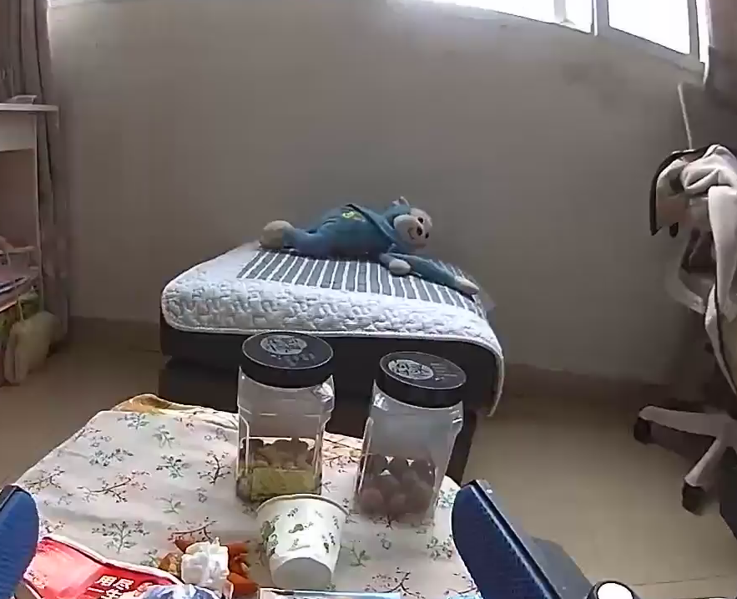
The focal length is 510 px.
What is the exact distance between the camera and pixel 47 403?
1066 millimetres

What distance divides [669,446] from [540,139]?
92.0 cm

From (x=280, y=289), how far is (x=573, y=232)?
926 mm

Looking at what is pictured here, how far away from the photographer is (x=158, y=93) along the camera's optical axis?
1.24 m

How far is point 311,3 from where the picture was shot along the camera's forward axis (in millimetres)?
1200

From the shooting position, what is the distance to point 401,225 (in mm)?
1111

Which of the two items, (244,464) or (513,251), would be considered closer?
(244,464)

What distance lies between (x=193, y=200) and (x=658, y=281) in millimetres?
1389

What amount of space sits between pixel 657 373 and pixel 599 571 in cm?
89.4

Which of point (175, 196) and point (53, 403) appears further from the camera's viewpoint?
point (175, 196)

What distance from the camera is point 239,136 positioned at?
1290 millimetres

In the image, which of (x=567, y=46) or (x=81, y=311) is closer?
(x=567, y=46)

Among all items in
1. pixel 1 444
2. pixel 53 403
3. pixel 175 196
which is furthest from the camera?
pixel 175 196

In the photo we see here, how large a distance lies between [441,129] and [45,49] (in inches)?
42.58

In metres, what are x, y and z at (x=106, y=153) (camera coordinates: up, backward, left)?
(0.432, -1.281, 0.714)

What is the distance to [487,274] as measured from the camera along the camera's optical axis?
1406mm

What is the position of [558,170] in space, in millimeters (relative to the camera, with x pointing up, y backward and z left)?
(355, -1328, -536)

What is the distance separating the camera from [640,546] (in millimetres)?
874

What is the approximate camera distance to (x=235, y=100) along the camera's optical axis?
1261mm

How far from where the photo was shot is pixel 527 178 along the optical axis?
52.55 inches

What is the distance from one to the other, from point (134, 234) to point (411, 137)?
2.656 ft

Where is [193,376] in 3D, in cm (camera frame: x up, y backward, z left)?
(-13.1, -84.1, 29.9)

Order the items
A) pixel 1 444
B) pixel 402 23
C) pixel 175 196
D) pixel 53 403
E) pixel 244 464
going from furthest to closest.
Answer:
pixel 175 196 > pixel 402 23 > pixel 53 403 > pixel 1 444 > pixel 244 464
